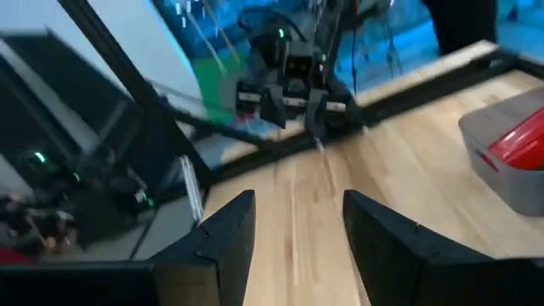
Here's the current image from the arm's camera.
Q: What is the Euclidean distance from the gripper fingertips to the grey bin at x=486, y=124? (in inches)
A: 15.4
